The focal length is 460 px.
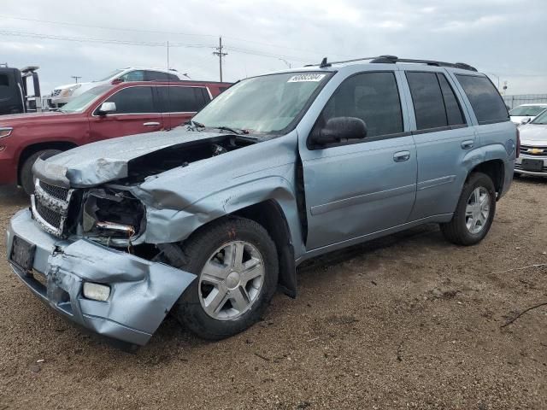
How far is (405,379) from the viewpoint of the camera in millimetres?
2623

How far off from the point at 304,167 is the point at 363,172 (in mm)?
579

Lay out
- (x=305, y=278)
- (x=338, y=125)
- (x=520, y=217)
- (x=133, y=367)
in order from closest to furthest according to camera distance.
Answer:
(x=133, y=367), (x=338, y=125), (x=305, y=278), (x=520, y=217)

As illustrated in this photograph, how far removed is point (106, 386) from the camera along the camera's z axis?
2.54 metres

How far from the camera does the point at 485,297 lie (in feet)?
12.2

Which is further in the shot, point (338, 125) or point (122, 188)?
point (338, 125)

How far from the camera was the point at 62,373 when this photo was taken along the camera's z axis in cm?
265

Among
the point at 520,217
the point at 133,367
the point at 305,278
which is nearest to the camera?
the point at 133,367

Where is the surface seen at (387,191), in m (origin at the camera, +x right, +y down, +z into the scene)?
(0.93, -0.11, 3.80)

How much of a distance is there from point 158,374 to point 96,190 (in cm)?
115

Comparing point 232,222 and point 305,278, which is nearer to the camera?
point 232,222

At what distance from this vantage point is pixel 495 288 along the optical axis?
12.8 ft

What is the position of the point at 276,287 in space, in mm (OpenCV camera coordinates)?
(21, 579, 3264)

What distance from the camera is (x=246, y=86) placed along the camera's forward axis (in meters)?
4.23

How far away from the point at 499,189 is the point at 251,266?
347 cm

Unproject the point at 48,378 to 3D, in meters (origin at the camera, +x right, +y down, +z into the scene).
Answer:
(-1.26, 0.97, 2.60)

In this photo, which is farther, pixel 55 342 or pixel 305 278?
pixel 305 278

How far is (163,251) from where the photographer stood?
8.64 ft

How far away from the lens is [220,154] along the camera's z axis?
312 cm

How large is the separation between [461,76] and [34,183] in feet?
13.6

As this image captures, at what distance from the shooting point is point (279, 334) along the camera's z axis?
3.10 meters

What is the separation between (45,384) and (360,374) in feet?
5.74

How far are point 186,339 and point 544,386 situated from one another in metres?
2.11
